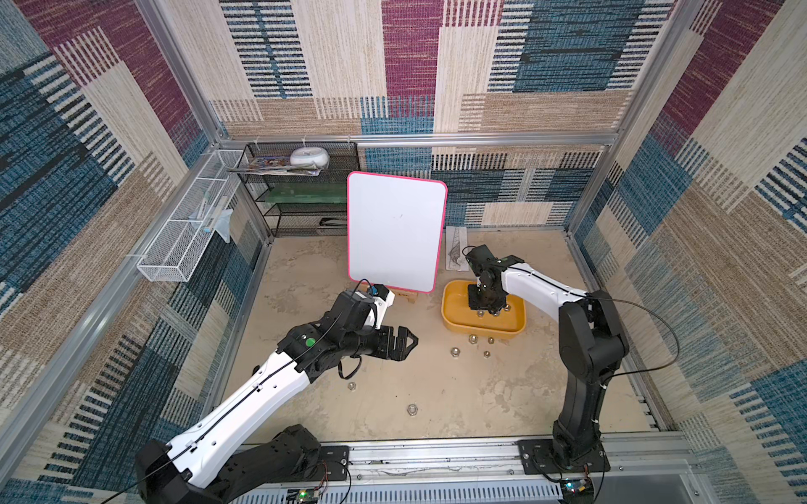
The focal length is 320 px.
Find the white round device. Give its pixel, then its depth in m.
(315, 156), 0.903 m
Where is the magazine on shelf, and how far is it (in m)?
(272, 166), 0.933 m
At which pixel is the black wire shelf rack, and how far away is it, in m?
(300, 187), 1.084 m
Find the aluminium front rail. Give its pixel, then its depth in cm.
(665, 468), 73.9 cm
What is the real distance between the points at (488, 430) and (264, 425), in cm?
55.9
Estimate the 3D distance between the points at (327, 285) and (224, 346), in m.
0.355
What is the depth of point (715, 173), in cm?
67.9
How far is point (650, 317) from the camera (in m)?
0.878
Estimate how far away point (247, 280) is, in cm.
113.6
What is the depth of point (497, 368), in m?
0.894
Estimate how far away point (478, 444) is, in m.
0.788
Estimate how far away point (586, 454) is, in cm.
69.0
